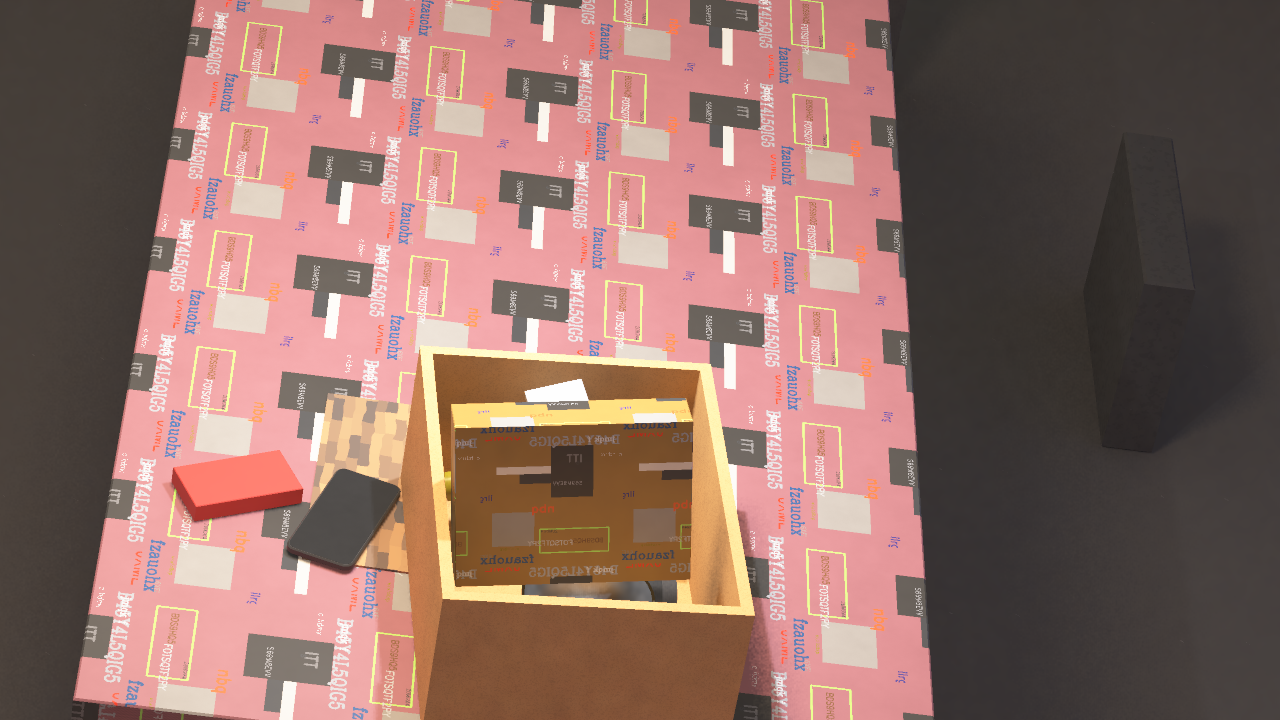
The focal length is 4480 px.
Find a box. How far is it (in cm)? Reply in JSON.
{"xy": [571, 491], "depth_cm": 432.7}
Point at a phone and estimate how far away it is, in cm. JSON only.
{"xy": [343, 519], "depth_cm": 455.3}
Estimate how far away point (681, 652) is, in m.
4.287
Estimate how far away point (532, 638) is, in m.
4.259
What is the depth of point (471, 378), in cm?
455.3
